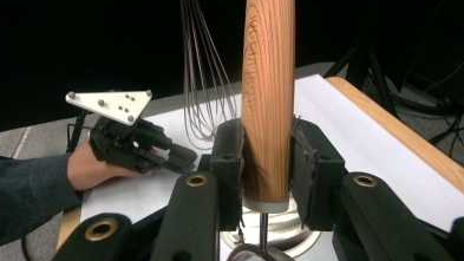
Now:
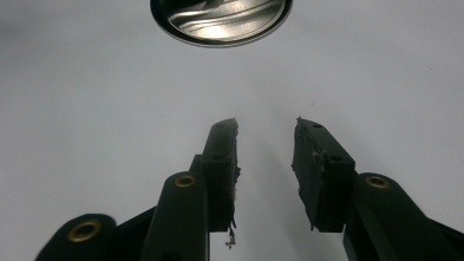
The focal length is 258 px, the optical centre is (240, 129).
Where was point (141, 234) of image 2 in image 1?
on the gripper
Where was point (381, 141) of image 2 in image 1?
out of view
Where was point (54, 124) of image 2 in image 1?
out of view
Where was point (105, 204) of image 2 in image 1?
out of view
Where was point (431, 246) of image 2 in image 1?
on the gripper
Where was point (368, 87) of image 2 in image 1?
out of view
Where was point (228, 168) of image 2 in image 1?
on the gripper
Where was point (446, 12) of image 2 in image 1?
hidden
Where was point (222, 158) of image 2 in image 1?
on the gripper
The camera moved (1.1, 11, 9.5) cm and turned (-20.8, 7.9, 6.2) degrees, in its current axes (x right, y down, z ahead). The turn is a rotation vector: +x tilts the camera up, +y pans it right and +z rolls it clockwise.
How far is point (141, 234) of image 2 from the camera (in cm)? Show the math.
Match in image 1: it moves with the camera, so can't triangulate
Estimated depth ≈ 6.6 cm
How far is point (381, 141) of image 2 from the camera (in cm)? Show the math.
Match in image 1: out of view, so can't triangulate
Estimated depth ≈ 19.2 cm
